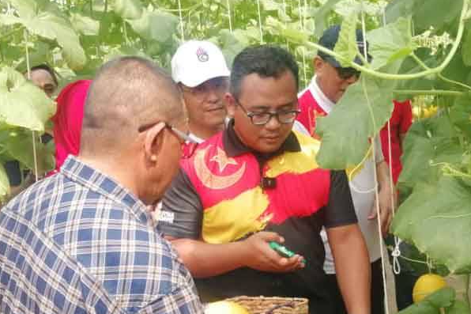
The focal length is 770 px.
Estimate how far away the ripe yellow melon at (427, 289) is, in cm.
199.5
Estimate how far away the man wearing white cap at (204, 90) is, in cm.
261.9
